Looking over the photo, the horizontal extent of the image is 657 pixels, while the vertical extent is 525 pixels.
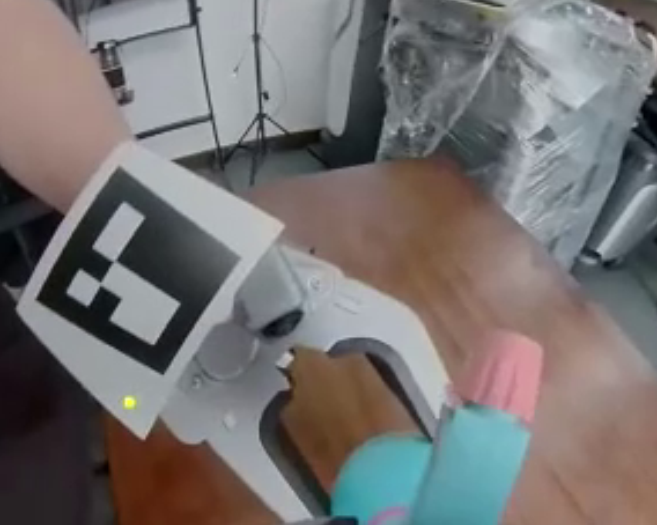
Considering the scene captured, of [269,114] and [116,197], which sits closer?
[116,197]

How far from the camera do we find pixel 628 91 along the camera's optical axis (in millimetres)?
680

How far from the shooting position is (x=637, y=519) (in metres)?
0.185

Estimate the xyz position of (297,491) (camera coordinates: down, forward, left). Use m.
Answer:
(0.109, 0.149, 0.020)

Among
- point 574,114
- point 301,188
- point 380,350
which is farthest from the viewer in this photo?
point 574,114

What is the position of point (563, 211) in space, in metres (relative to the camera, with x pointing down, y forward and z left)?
(-0.179, 0.893, -0.669)

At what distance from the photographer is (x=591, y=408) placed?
274 millimetres

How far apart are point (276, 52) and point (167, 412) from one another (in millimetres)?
1901

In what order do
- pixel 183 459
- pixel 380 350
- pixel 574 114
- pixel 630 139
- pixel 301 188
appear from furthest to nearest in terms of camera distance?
1. pixel 630 139
2. pixel 574 114
3. pixel 301 188
4. pixel 183 459
5. pixel 380 350

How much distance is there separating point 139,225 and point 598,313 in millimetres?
479

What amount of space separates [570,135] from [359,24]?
3.470 ft

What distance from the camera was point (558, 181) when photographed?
0.794 m

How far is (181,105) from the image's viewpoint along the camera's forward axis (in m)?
1.700

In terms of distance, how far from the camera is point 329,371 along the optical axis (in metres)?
0.331

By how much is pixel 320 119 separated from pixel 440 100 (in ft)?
4.584

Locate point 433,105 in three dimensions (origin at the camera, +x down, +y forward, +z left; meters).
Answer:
(-0.366, 0.771, -0.224)

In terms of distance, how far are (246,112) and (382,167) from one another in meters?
1.470

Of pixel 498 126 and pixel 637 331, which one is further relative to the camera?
pixel 637 331

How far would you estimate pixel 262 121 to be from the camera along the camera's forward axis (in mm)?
1798

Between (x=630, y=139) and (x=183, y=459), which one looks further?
(x=630, y=139)

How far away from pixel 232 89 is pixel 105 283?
1870 millimetres

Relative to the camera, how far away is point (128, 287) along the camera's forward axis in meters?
0.114

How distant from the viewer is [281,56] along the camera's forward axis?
171.6 cm
